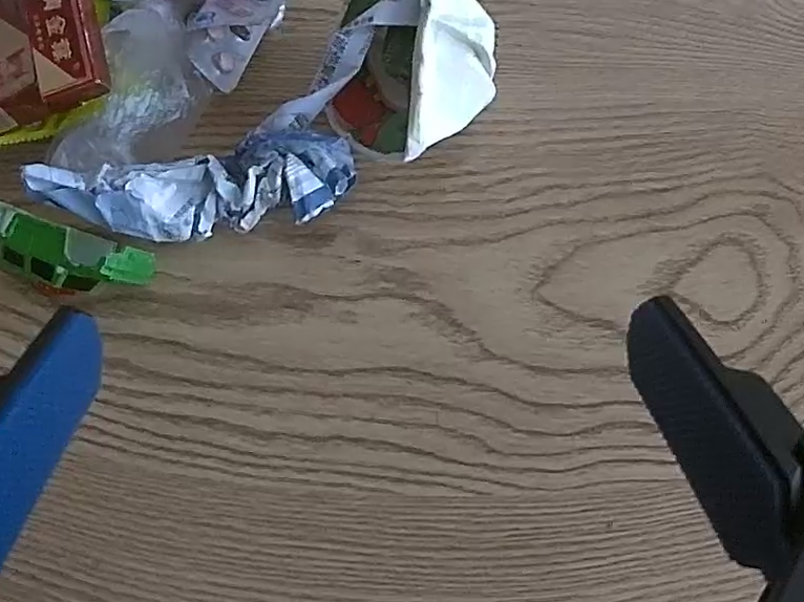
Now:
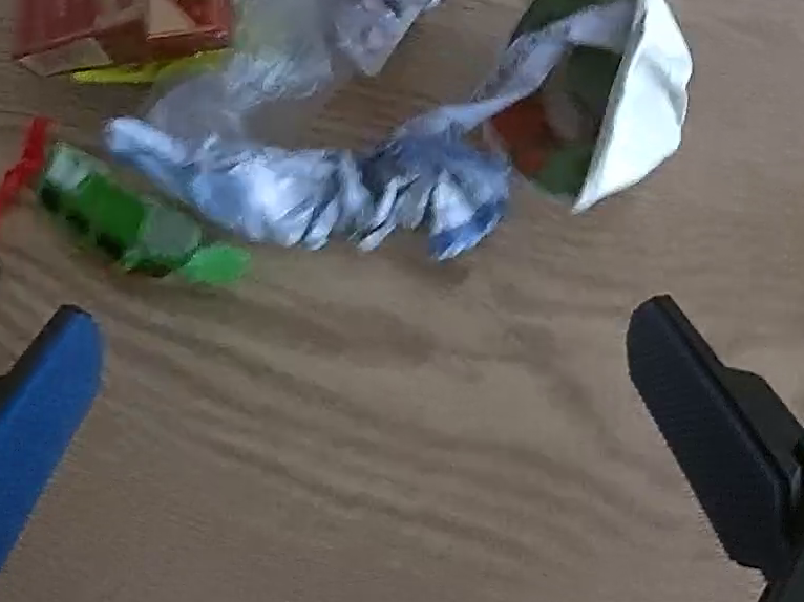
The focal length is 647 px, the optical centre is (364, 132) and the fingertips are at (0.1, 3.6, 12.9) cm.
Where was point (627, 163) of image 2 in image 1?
[444, 115]
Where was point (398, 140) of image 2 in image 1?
[254, 138]
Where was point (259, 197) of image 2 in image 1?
[150, 205]
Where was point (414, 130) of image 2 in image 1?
[267, 128]
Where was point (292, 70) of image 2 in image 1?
[158, 100]
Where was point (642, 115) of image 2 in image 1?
[450, 74]
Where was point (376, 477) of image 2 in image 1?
[289, 415]
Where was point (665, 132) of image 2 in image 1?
[478, 84]
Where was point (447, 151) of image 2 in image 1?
[293, 137]
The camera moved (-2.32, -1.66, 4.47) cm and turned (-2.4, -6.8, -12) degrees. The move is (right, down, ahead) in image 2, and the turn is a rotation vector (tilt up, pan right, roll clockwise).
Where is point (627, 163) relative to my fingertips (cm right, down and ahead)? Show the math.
Match in image 1: (444, 115)
Lens distortion: too large to triangulate
Depth ≈ 18.9 cm
Right of the camera ≈ 8.1 cm
Down from the camera ≈ 0.9 cm
From the fingertips = (right, down, depth) - fingertips = (8.1, 0.9, 18.9) - (0.1, 3.6, 12.9) = (8.0, -2.7, 6.0) cm
Would closing now pinch that exact spot? no
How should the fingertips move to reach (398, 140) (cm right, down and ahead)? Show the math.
Match in image 1: (254, 138)
Lens distortion: small
Without the rotation = (254, 138) rotated by (2.4, 6.8, 12) degrees = (335, 96)
Disparity in x = 335 - 398 = -63 px
Pixels from centre = 335 - 364 = -29 px
Depth = (focal length · move right - pixels from centre · move ahead) / disparity = (647 · (-2.32) - (-29) · 4.47) / (-63) = (-1501.04 - (-129.63)) / (-63) = -1371.41 / (-63) = 21.8 cm
Right of the camera = (x - centre x) · depth / focal length = (398 - 364) · 21.8 / 647 = 1.1 cm
Down from the camera = (y - centre y) · depth / focal length = (140 - 132) · 21.8 / 647 = 0.3 cm
From the fingertips = (right, down, depth) - fingertips = (1.1, 0.3, 21.8) - (0.1, 3.6, 12.9) = (1.0, -3.3, 8.9) cm
Would closing now pinch that exact spot? no
